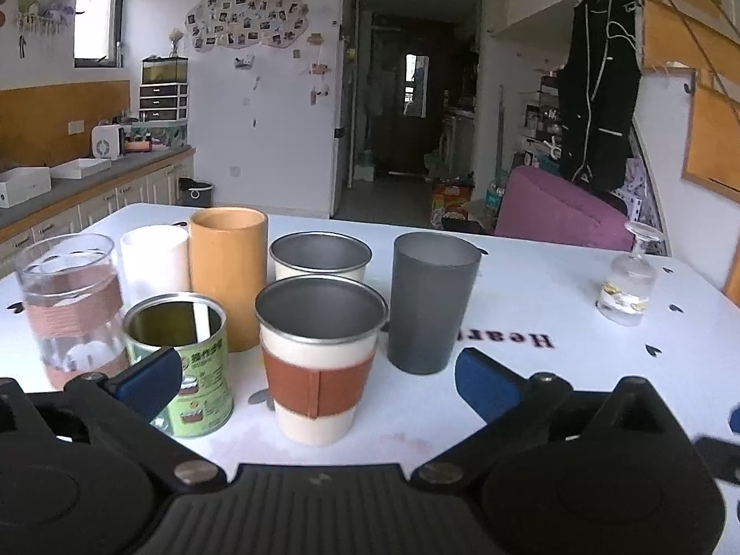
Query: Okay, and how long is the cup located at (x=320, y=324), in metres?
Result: 0.117 m.
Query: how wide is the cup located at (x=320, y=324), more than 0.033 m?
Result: Yes.
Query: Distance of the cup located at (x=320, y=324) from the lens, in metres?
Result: 0.271 m.
